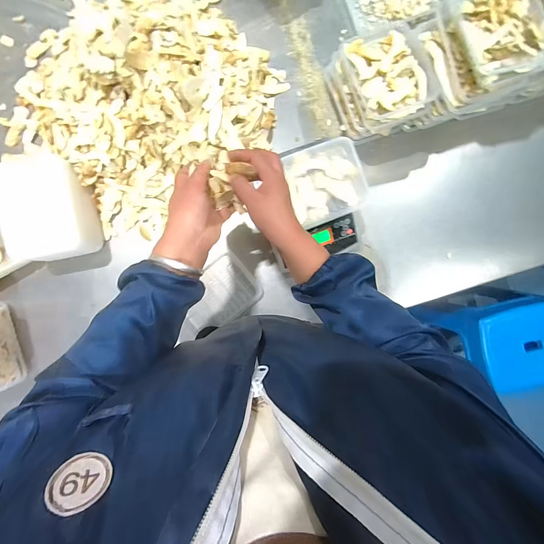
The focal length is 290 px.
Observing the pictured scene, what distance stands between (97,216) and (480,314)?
1273 millimetres

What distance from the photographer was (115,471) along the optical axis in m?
0.17

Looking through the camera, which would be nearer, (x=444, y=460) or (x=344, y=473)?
(x=344, y=473)

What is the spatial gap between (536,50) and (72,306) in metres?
0.98

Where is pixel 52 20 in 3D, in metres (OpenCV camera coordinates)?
(-0.509, -0.584, 0.670)

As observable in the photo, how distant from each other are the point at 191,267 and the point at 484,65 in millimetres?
563

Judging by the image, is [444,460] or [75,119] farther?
[75,119]

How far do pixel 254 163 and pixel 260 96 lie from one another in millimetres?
370

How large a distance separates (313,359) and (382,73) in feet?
1.88

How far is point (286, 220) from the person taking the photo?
0.38 meters

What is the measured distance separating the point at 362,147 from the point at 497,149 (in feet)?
1.02

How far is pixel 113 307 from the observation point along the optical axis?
1.080ft

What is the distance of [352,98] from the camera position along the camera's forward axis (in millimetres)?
596

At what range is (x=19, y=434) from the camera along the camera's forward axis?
25.2 cm

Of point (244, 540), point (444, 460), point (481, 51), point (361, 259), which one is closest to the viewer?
point (244, 540)

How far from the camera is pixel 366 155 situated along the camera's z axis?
693 mm

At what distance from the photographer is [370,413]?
20.0 centimetres

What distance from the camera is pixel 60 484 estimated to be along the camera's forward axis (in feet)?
0.53

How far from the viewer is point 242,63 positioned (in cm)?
63.3

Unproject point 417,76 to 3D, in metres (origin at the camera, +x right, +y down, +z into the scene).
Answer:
(0.273, -0.367, 0.545)

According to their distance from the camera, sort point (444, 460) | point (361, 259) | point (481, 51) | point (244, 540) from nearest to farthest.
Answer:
point (244, 540) → point (444, 460) → point (361, 259) → point (481, 51)

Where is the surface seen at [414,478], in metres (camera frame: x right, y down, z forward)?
(0.080, 0.116, 0.165)

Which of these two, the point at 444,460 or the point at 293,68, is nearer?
the point at 444,460
